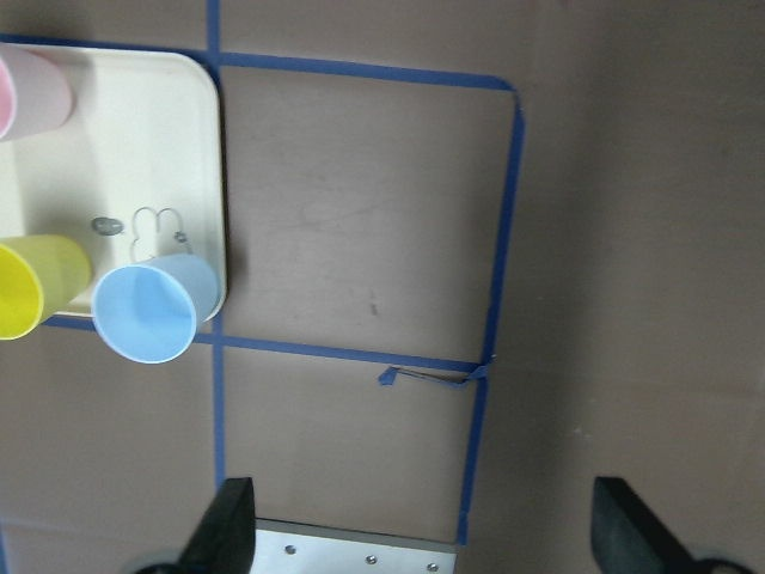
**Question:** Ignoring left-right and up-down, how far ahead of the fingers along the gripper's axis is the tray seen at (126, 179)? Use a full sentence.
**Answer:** Along the tool axis, the tray sits beyond the tool tip by 32.2 centimeters.

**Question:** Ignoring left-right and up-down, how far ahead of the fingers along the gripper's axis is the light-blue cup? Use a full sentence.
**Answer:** Along the tool axis, the light-blue cup sits beyond the tool tip by 31.2 centimeters.

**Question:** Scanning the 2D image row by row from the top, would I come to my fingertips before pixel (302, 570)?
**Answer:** Yes.

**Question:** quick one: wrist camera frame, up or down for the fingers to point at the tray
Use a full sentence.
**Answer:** Pointing the TCP at the tray means moving it in the image up.

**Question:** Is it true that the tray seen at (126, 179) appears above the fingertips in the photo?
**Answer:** Yes.

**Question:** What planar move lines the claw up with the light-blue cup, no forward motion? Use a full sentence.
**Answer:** For the TCP to aim directly at the light-blue cup, the required in-plane correction is 21.3 centimeters left and 0.9 centimeters up.

